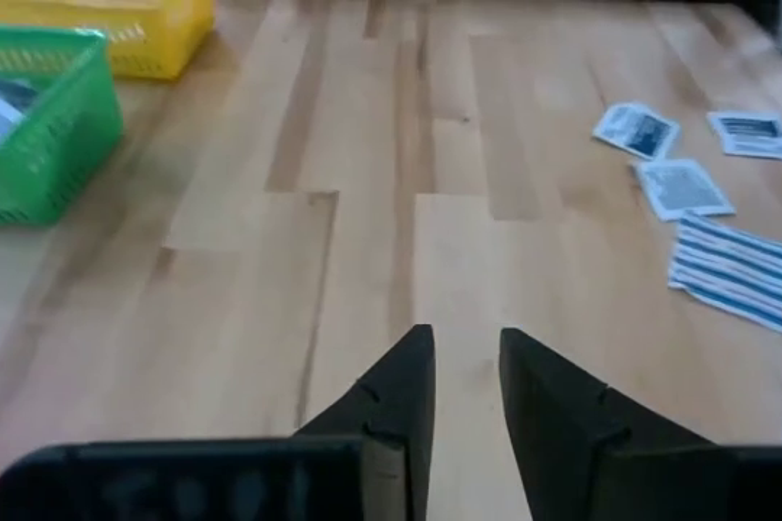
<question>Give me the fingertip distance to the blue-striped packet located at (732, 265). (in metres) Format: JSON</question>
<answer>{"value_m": 0.21}</answer>
